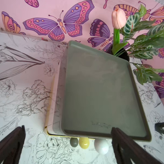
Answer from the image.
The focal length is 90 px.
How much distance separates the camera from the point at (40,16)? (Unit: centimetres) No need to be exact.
About 37cm.
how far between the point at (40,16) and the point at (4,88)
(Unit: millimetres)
About 315mm.
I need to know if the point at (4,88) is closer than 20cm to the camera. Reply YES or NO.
NO.
